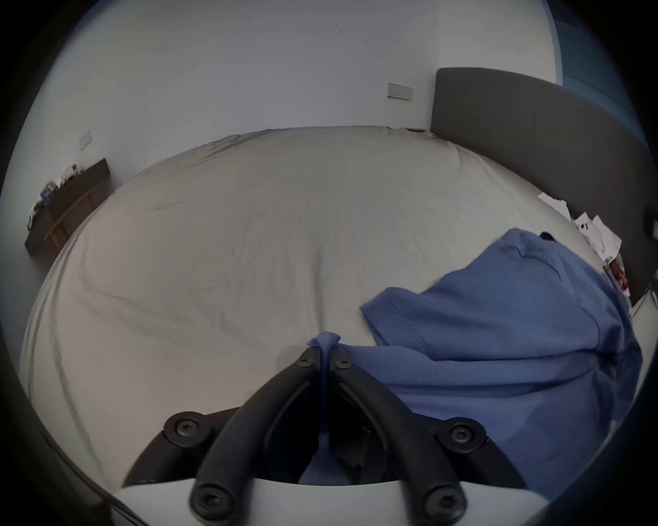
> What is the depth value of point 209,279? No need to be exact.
Approx. 15 centimeters
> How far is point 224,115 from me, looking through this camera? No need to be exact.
Approx. 77 centimeters
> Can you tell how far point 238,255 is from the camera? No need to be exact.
Approx. 17 centimeters
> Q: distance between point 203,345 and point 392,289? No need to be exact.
Approx. 14 centimeters
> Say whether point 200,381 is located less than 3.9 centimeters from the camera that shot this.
No
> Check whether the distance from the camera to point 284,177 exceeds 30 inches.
No
